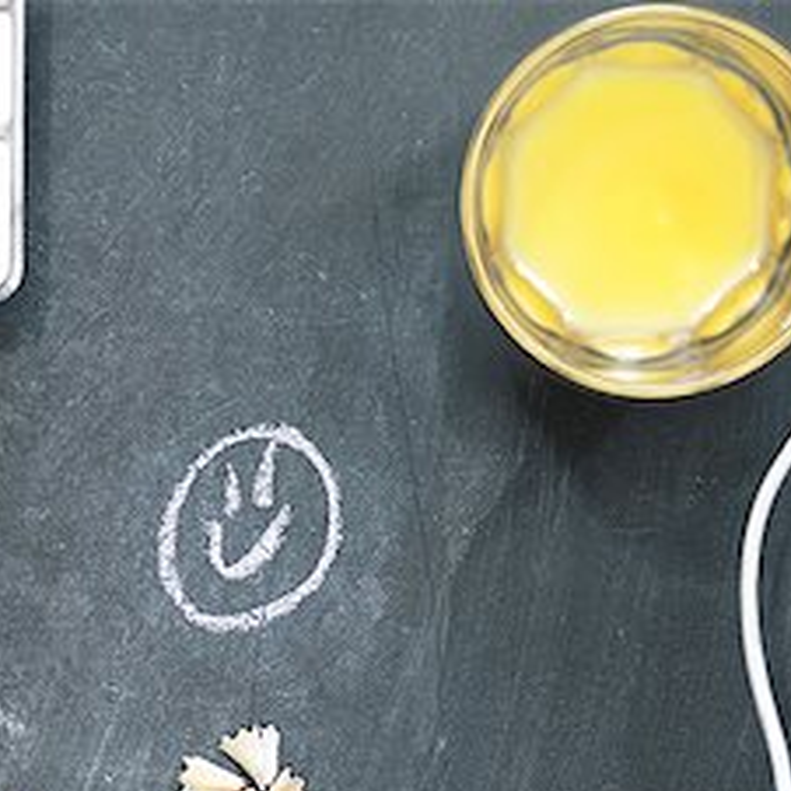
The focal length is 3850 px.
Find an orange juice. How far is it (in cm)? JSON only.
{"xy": [642, 197], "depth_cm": 69.8}
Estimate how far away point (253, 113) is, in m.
0.72
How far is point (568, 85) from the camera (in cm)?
70.1
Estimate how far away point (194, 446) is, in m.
0.72
